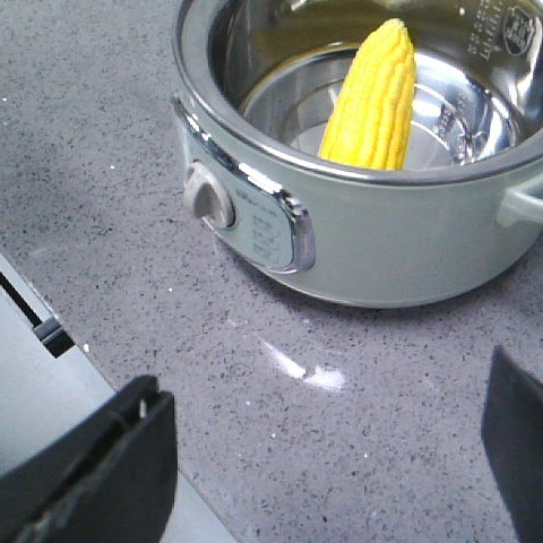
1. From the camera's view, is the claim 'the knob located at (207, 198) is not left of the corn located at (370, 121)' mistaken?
yes
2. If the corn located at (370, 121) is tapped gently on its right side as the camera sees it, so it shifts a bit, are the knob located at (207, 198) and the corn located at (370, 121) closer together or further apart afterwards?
closer together
